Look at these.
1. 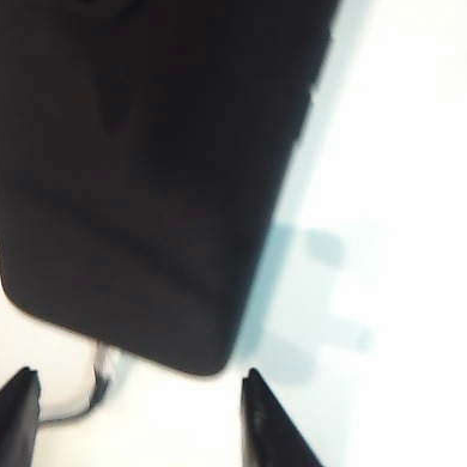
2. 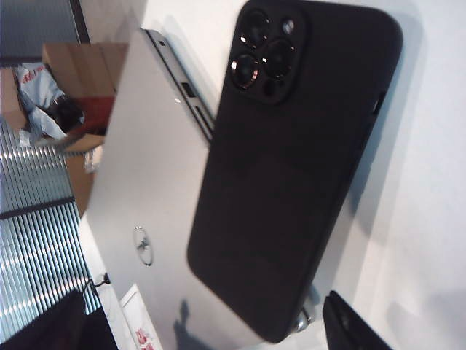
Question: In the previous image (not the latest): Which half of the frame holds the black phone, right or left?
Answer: left

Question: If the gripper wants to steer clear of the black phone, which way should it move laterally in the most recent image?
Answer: left

